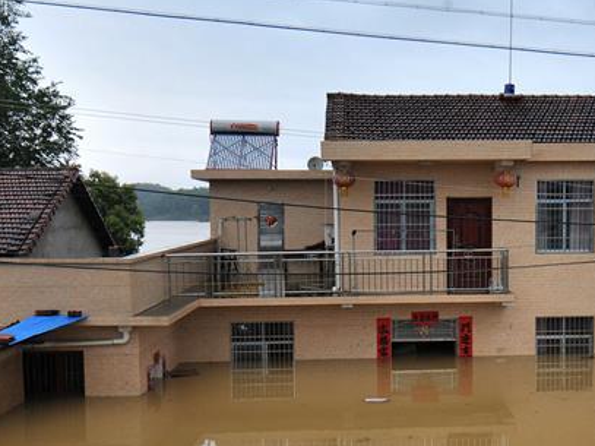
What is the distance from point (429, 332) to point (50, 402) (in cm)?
657

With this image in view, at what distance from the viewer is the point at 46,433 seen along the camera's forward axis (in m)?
9.98

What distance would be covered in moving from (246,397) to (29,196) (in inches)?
284

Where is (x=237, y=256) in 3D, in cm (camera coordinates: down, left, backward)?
(58, 97, -1284)

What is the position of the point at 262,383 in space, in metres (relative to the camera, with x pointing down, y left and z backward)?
(2.67, 0.56, -12.40)

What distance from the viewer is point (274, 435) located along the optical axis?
31.4 feet

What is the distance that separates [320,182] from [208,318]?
380cm

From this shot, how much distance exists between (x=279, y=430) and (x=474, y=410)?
2750 mm

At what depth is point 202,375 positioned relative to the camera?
13101 mm

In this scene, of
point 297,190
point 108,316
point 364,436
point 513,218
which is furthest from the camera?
point 297,190

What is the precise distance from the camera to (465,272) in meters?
13.6

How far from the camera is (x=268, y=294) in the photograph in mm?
13322

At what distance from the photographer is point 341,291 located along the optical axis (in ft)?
43.4

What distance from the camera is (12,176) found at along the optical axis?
55.3ft

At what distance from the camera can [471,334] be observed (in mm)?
13592

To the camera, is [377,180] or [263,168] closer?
[377,180]

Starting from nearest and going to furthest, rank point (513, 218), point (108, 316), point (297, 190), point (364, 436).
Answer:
point (364, 436), point (108, 316), point (513, 218), point (297, 190)

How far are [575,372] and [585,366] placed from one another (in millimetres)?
515

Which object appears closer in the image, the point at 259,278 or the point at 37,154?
the point at 259,278

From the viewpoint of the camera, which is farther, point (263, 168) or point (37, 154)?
point (37, 154)

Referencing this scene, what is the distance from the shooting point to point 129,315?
11.3 meters

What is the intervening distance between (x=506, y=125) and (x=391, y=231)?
3301 millimetres

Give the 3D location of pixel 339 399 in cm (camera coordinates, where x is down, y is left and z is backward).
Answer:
(266, -64, -1106)
